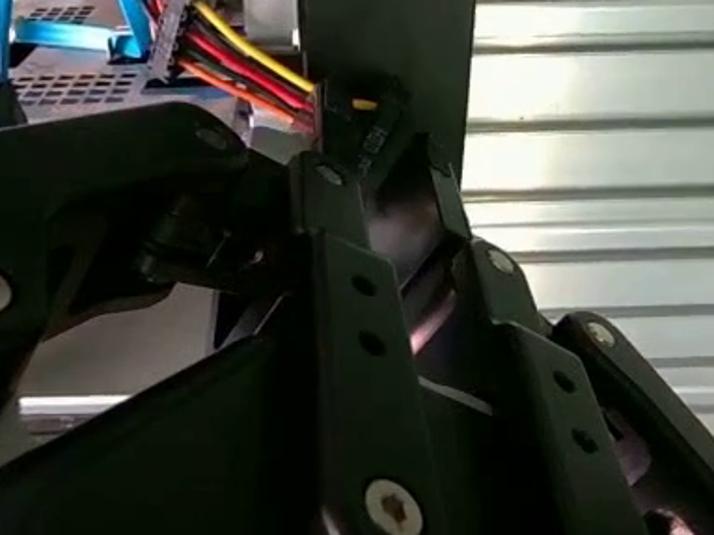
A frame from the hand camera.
Question: Let me know the depth of the spot at (522,103). No need to be exact. Don't use digits.
Answer: fourteen inches

Question: What's the camera depth reading for the spot at (308,4)? No need to be exact. Don't use digits.
Answer: six inches

Question: How far is the spot at (97,49) to the spot at (522,103)? No need to be exact. Don't use digits.
Answer: eight inches

Question: Estimate the camera's range to the spot at (142,181). No need to be exact. Don't use digits.
Answer: four inches

